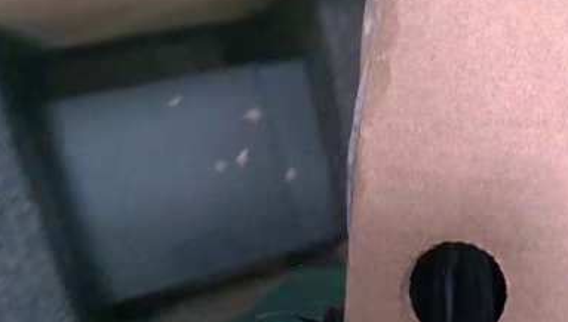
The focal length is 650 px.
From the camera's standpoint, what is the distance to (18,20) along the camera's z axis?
47.8 cm

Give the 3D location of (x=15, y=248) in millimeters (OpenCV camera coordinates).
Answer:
(-167, 58, 449)

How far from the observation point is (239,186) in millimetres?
571

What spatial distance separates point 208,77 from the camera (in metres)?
0.568

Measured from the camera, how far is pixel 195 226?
0.568 metres

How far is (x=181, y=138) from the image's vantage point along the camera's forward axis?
56.5cm

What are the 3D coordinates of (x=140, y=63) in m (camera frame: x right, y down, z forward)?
(-0.114, -0.079, 0.580)

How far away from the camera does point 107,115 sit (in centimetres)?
55.9

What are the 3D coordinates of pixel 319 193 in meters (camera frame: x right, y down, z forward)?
(0.032, 0.029, 0.565)

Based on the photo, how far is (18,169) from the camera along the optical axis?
0.450m

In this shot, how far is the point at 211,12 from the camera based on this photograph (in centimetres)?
54.4

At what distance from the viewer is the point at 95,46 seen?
0.572m

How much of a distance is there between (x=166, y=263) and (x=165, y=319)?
0.164 ft
